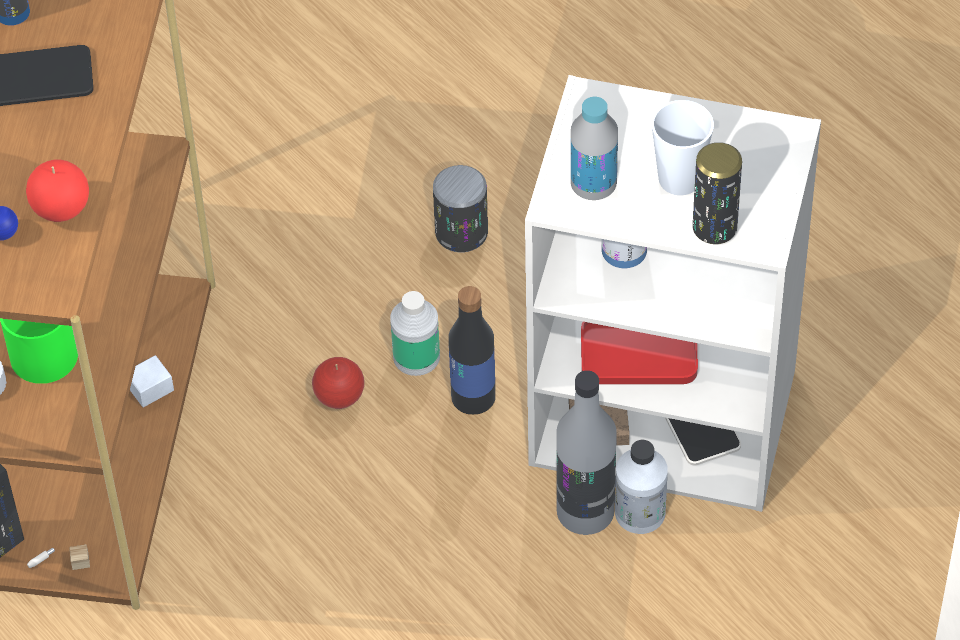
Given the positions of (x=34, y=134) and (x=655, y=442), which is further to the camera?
(x=655, y=442)

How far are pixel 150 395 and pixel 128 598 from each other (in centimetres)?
30.4

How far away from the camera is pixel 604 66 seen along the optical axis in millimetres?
4634

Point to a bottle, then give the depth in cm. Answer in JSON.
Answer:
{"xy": [471, 356], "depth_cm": 417.4}

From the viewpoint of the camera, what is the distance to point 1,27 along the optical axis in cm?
385.9

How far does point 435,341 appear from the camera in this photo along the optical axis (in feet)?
14.060

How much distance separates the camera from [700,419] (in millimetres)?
4051

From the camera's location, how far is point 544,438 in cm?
425.0

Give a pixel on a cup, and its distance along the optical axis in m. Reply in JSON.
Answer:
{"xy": [680, 143], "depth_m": 3.819}

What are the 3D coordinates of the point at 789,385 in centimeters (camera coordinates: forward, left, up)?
(425.6, -41.2, -8.7)

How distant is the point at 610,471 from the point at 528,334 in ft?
0.728

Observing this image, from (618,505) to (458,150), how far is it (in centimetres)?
66.2

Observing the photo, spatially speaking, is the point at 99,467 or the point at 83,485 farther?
the point at 83,485

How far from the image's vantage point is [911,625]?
408.2 cm

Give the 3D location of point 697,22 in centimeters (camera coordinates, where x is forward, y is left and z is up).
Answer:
(467.9, -31.9, 43.6)

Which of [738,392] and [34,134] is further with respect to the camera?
[738,392]

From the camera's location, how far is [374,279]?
4.419 metres

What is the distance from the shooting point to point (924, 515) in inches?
164.48

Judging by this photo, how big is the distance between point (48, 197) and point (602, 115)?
0.645 m
